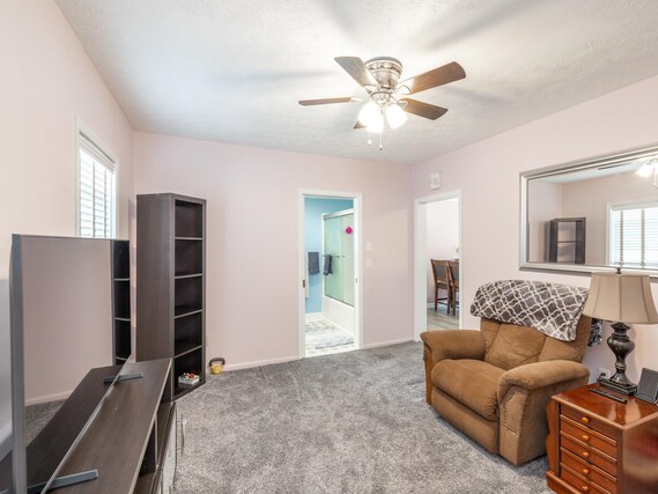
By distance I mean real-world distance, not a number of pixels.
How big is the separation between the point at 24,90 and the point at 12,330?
1043mm

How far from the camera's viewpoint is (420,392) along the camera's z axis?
9.77 ft

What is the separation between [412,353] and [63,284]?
146 inches

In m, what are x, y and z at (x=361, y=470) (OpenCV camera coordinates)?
(0.21, 1.39, 2.00)

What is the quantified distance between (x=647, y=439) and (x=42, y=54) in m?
3.43

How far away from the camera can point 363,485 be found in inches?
73.8

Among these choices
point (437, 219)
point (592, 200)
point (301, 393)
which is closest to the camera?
point (592, 200)

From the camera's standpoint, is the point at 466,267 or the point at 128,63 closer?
the point at 128,63

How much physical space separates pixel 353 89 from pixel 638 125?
2.01 m

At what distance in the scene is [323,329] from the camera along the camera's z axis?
5.34m

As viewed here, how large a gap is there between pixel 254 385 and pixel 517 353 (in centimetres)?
239

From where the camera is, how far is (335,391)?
3.05 m

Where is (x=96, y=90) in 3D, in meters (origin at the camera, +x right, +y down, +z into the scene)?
(-1.49, -1.00, 2.14)

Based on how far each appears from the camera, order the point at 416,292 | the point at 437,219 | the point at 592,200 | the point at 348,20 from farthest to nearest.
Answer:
the point at 437,219, the point at 416,292, the point at 592,200, the point at 348,20

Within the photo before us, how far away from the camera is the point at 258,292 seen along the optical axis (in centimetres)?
378

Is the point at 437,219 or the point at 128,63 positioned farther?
the point at 437,219

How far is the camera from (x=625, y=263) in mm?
2231

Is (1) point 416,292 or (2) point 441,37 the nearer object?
(2) point 441,37

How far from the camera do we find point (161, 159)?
3421mm

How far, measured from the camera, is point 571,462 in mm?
1760

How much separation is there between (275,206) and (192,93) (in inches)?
62.9

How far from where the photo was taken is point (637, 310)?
5.62ft

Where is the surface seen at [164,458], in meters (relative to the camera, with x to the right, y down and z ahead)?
(-0.75, 0.98, 1.52)
